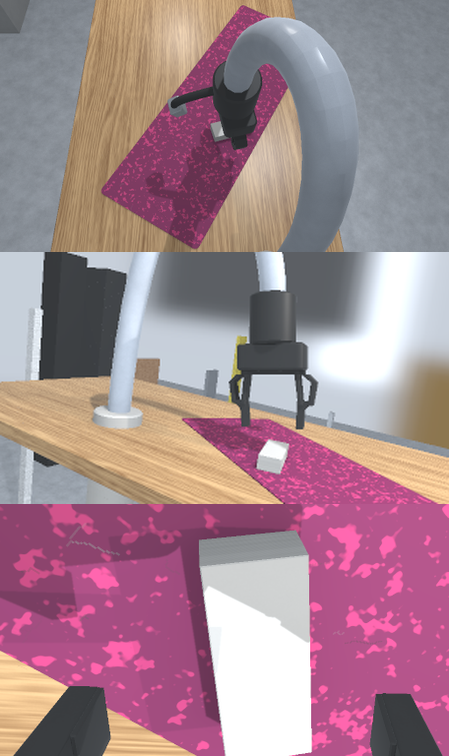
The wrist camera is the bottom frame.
Question: What planar nudge makes the fingers point straight at the block near (259, 642), in millimetres? Count right and down as positive.
Answer: [4, -7]

Question: Could you estimate how far the block near (259, 642) is from the camera, in millimetres?
Answer: 169

